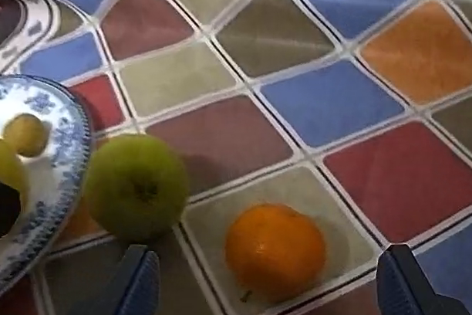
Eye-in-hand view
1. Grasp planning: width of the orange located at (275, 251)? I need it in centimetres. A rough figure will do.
About 4 cm
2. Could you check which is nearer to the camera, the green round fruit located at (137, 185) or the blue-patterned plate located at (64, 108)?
The green round fruit
